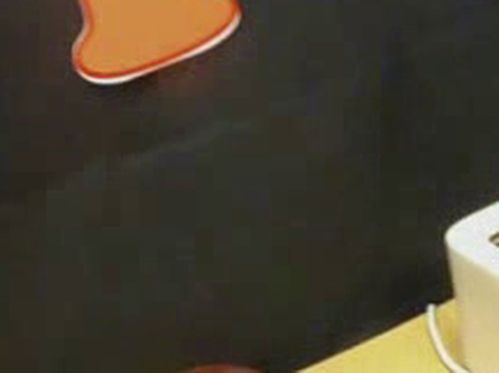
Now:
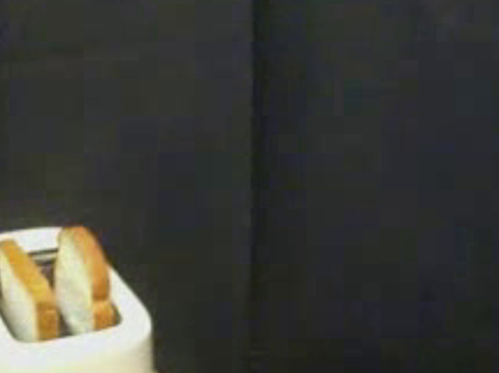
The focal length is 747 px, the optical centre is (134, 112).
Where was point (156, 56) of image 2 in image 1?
out of view
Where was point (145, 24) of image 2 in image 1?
out of view
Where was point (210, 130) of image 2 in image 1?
out of view
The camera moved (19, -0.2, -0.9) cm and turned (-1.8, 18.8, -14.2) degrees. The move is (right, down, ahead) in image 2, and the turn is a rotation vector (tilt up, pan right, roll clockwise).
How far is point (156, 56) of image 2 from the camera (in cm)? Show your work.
Same point in image 1: out of view, so can't triangulate
Depth by eye ≈ 84.1 cm
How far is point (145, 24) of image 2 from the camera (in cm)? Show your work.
Same point in image 1: out of view, so can't triangulate
Depth by eye ≈ 82.4 cm
